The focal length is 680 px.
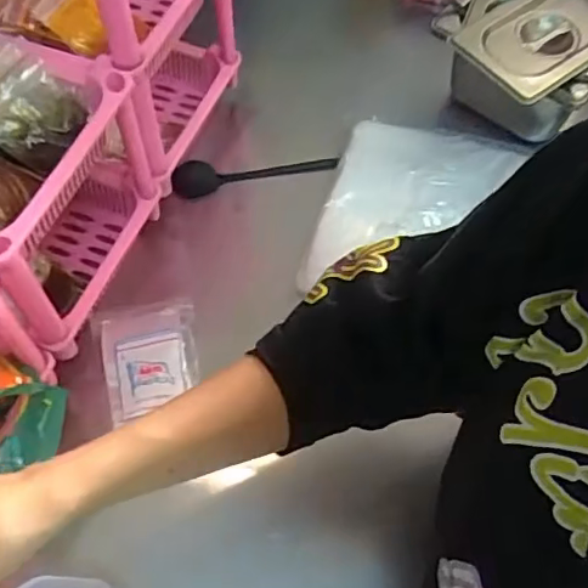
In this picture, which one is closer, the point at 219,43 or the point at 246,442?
the point at 246,442

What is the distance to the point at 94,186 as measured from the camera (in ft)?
2.388

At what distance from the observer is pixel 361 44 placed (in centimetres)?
91.4

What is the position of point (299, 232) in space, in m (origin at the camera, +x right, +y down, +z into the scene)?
(0.006, -0.073, 0.824)

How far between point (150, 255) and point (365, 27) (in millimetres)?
427

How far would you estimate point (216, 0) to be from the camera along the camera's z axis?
747 millimetres

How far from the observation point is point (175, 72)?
822 mm

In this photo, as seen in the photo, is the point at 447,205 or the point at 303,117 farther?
the point at 303,117

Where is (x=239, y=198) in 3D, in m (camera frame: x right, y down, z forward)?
(-0.060, -0.106, 0.766)

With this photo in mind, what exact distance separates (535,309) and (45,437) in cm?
39.6

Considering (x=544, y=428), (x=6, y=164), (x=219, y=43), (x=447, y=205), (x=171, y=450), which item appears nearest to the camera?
(x=544, y=428)

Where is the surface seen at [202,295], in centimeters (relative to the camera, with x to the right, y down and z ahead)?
(-11.3, 0.3, 84.5)

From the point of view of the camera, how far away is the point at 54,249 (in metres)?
0.711

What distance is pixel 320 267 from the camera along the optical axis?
0.684 m

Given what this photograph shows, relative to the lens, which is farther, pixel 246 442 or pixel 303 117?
pixel 303 117

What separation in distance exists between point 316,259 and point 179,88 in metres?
0.295

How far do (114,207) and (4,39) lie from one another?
205mm

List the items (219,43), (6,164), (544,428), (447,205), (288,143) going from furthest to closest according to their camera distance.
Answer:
1. (288,143)
2. (219,43)
3. (447,205)
4. (6,164)
5. (544,428)

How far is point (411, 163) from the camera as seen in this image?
2.387 ft

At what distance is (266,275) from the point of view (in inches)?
33.69

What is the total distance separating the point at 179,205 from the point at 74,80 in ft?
0.630

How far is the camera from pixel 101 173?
708 millimetres

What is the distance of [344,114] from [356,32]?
0.557ft
